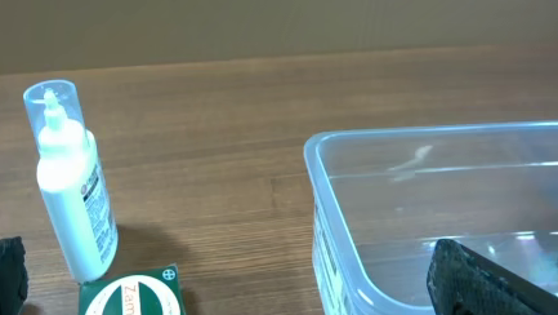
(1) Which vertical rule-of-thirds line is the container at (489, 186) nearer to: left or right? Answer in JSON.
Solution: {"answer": "right"}
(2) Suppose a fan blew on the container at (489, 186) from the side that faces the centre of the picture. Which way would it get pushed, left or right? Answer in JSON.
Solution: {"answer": "right"}
